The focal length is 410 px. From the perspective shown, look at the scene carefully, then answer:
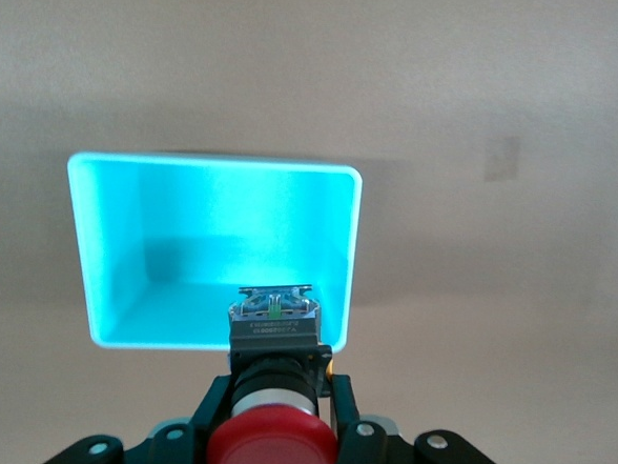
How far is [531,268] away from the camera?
12.18 inches

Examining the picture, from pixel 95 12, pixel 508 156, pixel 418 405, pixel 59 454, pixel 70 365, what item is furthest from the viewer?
pixel 418 405

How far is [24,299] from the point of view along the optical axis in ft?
0.970

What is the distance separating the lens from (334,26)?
24.9cm

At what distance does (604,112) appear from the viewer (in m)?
0.274

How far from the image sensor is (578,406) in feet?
1.167

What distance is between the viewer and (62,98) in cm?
25.4

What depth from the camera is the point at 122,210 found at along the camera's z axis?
25.5 centimetres

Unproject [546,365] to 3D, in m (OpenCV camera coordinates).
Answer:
(0.201, 0.113, 0.339)

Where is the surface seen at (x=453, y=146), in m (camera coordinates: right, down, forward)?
(0.098, -0.057, 0.276)

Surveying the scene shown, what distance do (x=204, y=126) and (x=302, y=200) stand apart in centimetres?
8.0

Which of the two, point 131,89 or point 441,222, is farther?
point 441,222

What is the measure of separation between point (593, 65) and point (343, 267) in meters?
0.210

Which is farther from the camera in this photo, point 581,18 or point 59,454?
point 581,18

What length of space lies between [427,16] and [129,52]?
182mm

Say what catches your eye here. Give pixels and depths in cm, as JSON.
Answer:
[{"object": "red button", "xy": [271, 450], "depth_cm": 11.2}, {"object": "cyan box", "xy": [116, 250], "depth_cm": 24.9}]

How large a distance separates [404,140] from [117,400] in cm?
30.3

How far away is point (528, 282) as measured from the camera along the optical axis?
31.3 centimetres
